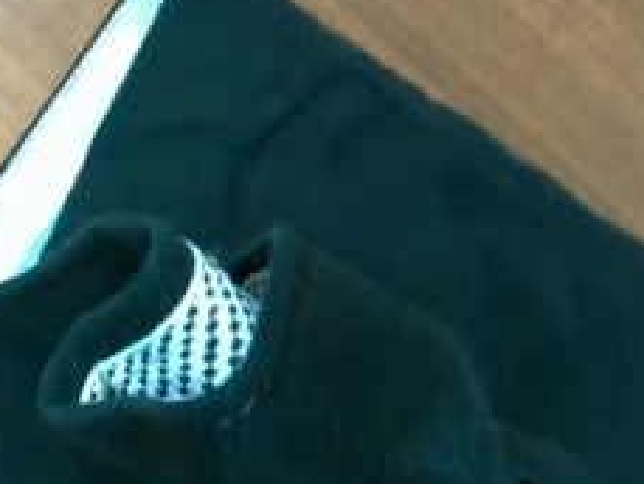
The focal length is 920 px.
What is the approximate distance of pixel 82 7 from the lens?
0.285m

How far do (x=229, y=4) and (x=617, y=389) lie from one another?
0.196 m

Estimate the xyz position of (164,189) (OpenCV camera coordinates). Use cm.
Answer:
(-4.9, -1.6, 27.8)

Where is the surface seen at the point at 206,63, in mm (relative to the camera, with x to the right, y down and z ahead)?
(-38, -59, 297)

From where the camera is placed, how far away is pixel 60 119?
0.274m

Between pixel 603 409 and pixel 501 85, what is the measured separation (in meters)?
0.128

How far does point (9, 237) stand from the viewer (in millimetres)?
261

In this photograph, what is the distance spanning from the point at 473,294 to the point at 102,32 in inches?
6.01

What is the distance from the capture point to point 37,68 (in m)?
0.275

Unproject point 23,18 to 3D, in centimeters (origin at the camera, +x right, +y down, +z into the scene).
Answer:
(-9.3, -6.9, 27.5)

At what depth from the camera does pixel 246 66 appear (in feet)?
0.994

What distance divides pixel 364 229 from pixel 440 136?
0.049 m

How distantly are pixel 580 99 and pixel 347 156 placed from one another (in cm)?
12.5

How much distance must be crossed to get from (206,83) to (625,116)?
0.191 meters

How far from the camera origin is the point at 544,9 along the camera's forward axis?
14.94 inches

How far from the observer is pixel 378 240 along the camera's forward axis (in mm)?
306

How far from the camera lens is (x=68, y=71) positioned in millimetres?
279

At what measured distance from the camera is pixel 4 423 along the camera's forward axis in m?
0.237
